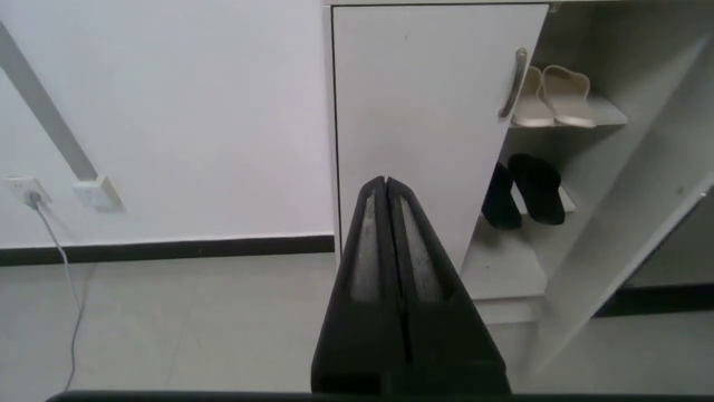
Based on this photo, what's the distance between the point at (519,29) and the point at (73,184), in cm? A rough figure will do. About 85 cm.
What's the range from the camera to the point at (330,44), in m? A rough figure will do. About 0.35 m.
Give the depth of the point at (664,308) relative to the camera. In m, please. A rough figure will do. About 0.84 m.
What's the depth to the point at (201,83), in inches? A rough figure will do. About 25 in.
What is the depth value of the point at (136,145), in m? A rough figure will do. About 0.71 m.
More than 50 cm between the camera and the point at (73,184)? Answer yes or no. Yes.
